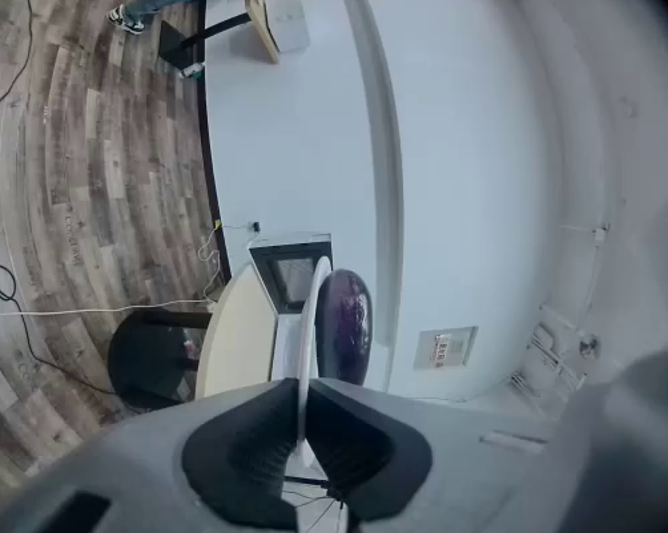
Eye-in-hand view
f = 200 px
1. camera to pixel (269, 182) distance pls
From the lens, pixel (269, 182) is about 4.6 feet away.
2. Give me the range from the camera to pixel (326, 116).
In this image, the depth of pixel (326, 116) is roughly 4.1 feet.
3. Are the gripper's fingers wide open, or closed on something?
They are closed on the thin edge of a white item.
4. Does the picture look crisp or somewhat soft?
Somewhat soft and hazy
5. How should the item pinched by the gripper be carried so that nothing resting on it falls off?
Keep it level and move it slowly and smoothly.
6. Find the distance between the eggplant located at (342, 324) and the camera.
The z-distance from the camera to the eggplant located at (342, 324) is 0.5 feet.
